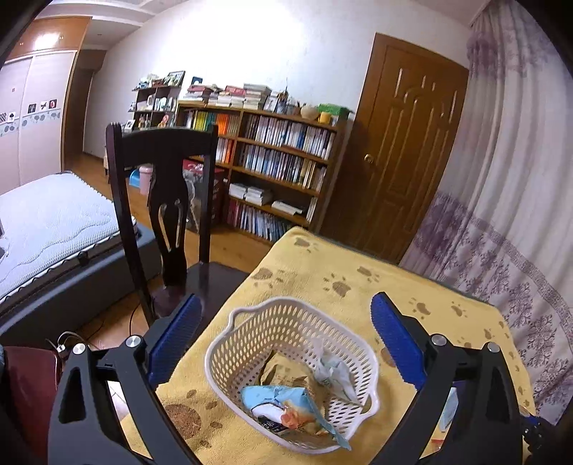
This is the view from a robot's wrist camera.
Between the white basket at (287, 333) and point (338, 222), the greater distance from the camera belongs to point (338, 222).
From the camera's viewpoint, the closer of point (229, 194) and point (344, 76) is point (344, 76).
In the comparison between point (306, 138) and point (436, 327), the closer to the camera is point (436, 327).
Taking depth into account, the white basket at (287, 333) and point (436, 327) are 0.36 metres apart.
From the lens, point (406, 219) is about 1.64 metres away.
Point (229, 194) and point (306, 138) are 0.84 metres apart.
